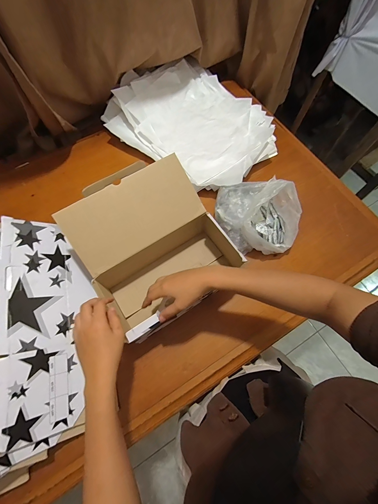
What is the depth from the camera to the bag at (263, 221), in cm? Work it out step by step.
Edge pixels: (214, 215), (301, 215)
Real size across the view ~ 21.1 cm
Size in the image = 301 - 214 = 87 px
Focal length ~ 240 px
Distance = focal length * real size / size in the image = 240 * 21.1 / 87 = 58.2 cm
